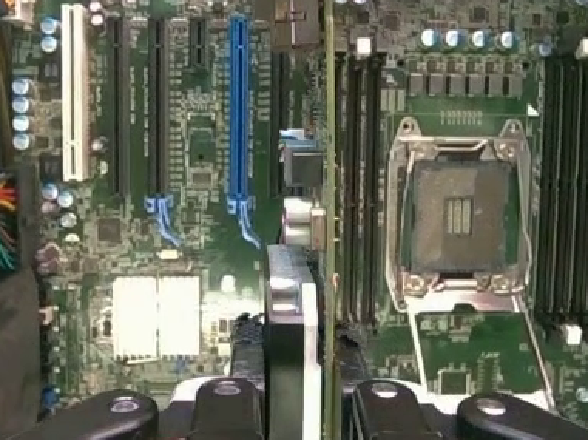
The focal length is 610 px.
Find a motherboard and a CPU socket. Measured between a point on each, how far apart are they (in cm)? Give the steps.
Motherboard: pixel (480, 68), depth: about 31.5 cm
CPU socket: pixel (457, 212), depth: about 32.0 cm
Offset across the image: about 7.6 cm
Depth offset = 32.0 - 31.5 = 0.5 cm
Straight-line distance = sqrt(offset across the image^2 + depth offset^2) = sqrt(7.6^2 + 0.5^2) = 7.6 cm
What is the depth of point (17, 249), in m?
0.29
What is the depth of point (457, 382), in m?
0.33
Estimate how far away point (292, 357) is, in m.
0.13
